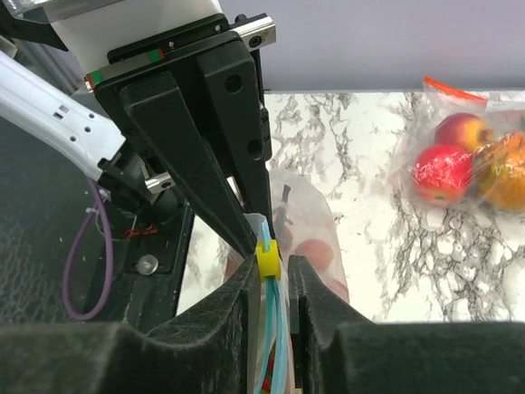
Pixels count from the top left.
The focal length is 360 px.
the red apple seen at x=463, y=129 left or right of hand = Right.
the red apple seen at x=463, y=129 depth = 48cm.
the red fruit seen at x=443, y=166 left-right relation to gripper = Right.
approach-axis distance from fingertips to the red fruit seen at x=443, y=166 = 26cm.
